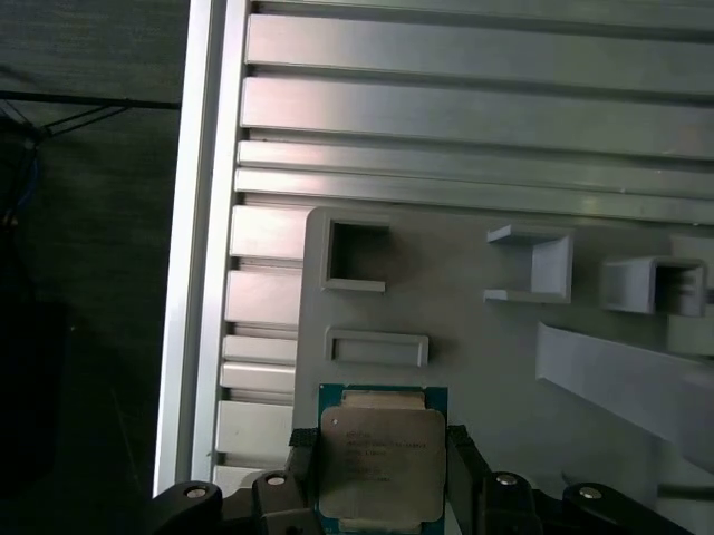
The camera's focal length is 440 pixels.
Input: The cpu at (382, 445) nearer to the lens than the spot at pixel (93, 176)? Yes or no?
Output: Yes
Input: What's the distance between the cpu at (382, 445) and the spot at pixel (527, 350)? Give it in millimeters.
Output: Roughly 144 millimeters
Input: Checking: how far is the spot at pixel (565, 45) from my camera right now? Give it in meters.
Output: Roughly 0.269 meters
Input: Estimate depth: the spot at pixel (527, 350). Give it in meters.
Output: Roughly 0.260 meters
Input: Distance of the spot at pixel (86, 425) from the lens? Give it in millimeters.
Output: Roughly 1100 millimeters
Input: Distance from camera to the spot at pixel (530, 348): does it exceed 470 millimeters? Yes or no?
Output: No
